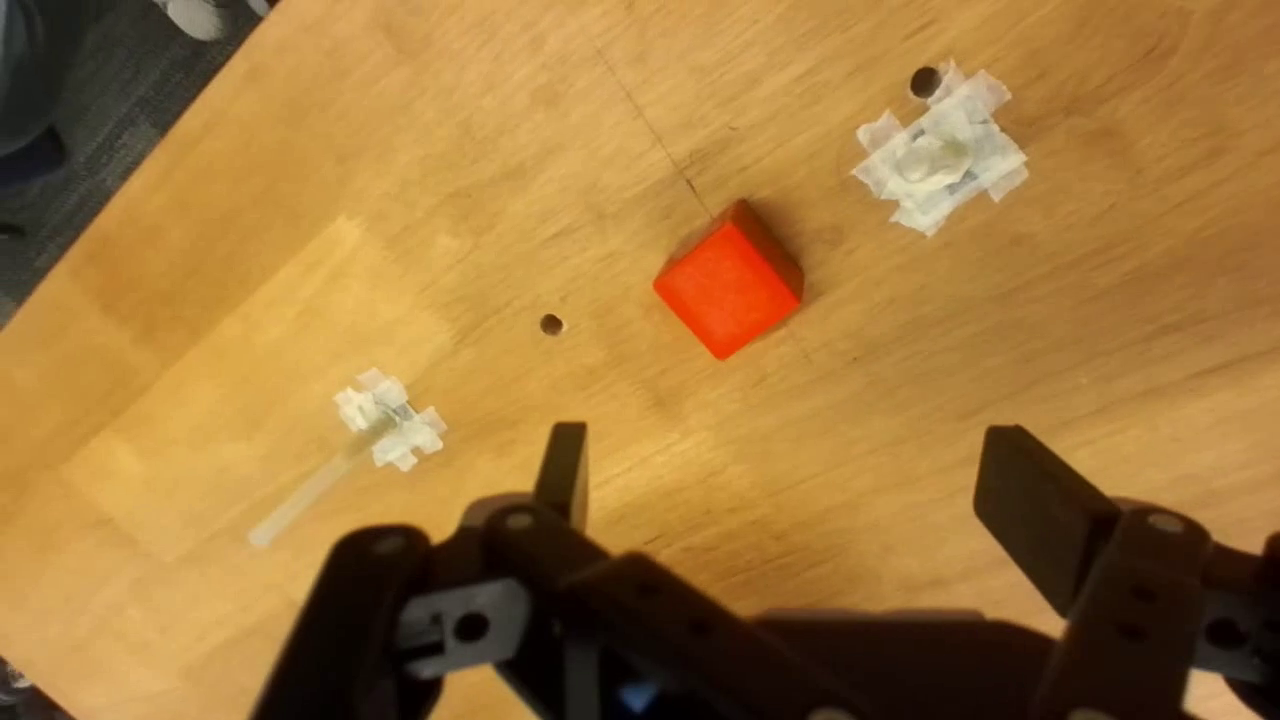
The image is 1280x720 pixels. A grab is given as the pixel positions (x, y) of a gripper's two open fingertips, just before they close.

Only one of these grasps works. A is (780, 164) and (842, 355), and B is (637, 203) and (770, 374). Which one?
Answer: B

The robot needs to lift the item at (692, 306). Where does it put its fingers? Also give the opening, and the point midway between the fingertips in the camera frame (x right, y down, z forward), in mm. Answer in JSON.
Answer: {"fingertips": [[672, 319], [799, 219]], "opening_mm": 60, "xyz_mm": [32, -33, 264]}

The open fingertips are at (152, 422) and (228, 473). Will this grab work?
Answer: No

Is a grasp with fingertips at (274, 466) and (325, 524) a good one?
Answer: Yes

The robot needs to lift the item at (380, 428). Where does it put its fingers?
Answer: [[275, 472], [336, 521]]

